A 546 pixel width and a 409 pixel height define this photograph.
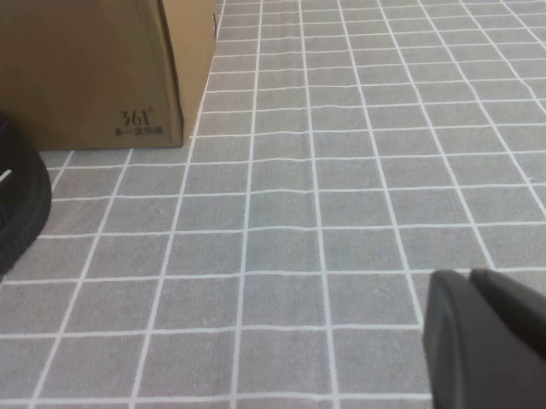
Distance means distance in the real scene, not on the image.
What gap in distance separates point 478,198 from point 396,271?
0.300 feet

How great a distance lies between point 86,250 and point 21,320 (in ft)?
0.190

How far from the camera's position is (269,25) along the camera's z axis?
0.593 m

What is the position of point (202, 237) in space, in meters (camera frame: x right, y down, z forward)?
(-0.040, 0.017, 0.327)

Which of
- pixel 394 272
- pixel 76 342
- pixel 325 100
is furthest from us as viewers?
pixel 325 100

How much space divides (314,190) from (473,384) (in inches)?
11.05

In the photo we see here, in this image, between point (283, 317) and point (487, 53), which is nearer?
point (283, 317)

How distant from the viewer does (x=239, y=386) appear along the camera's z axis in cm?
24.6

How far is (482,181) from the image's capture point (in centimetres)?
35.6

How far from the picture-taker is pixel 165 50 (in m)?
0.354

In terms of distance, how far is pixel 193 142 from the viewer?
0.413 m

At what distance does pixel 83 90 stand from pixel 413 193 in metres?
0.245

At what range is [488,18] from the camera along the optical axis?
57.5 centimetres

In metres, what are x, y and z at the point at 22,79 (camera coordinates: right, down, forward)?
(-0.173, -0.093, 0.369)

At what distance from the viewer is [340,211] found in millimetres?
339

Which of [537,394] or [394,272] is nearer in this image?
[537,394]

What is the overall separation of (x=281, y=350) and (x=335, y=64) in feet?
1.098

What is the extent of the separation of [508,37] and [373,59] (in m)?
0.147

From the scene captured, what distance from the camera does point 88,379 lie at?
0.254 m

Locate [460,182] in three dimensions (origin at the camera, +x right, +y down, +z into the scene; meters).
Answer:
(0.134, -0.019, 0.356)

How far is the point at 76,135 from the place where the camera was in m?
0.400

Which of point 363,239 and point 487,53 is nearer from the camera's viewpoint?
point 363,239

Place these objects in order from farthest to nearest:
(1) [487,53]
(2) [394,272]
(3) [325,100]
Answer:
1. (1) [487,53]
2. (3) [325,100]
3. (2) [394,272]
